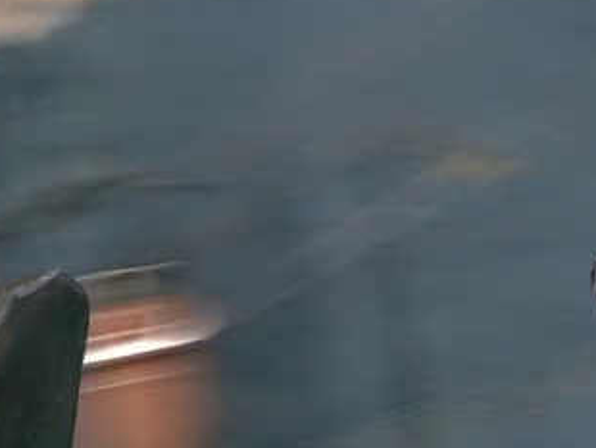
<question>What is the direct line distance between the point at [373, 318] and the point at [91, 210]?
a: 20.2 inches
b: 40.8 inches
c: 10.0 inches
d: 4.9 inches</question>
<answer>d: 4.9 inches</answer>
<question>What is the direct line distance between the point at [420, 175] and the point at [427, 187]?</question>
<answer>0.2 inches</answer>
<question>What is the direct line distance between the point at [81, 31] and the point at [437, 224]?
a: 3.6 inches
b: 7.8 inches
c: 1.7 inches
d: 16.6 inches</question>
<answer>b: 7.8 inches</answer>
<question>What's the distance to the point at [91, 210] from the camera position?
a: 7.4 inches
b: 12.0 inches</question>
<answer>b: 12.0 inches</answer>
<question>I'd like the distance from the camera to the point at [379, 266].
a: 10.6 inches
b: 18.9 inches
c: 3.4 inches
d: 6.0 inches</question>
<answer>a: 10.6 inches</answer>
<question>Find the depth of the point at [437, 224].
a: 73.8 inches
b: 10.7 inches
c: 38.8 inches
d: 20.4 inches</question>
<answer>b: 10.7 inches</answer>
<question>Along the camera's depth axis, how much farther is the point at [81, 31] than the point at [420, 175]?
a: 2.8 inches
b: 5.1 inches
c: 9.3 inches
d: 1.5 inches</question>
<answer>a: 2.8 inches</answer>
